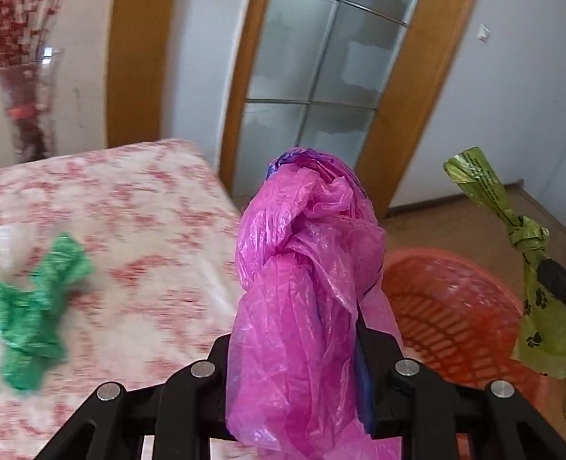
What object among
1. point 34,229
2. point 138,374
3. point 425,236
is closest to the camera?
point 138,374

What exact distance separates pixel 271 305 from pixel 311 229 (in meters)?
0.033

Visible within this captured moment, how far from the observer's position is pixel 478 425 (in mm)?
59

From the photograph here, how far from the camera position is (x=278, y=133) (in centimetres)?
144.5

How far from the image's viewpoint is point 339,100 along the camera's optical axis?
4.828ft

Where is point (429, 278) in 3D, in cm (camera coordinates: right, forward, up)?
(20.8, 41.9, -7.1)

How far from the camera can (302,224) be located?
114mm

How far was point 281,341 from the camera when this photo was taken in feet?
0.281

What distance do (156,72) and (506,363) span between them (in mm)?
959

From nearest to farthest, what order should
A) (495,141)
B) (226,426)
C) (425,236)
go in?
(226,426)
(425,236)
(495,141)

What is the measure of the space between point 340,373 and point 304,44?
1.363 metres

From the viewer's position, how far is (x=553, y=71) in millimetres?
1784

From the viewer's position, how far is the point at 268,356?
0.272ft

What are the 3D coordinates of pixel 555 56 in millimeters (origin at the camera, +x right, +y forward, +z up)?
(2274, 1641, 1492)

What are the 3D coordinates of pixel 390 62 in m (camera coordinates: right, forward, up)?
(0.549, 1.436, 0.881)

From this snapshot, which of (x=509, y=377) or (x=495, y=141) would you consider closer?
(x=509, y=377)

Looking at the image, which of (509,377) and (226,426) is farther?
(509,377)

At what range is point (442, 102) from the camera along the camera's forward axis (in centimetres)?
139.1

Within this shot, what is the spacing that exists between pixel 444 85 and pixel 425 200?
877 millimetres

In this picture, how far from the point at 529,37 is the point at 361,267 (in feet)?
7.822

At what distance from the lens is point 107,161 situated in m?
0.390

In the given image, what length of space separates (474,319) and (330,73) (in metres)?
1.275

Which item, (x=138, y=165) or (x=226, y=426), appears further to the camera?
(x=138, y=165)
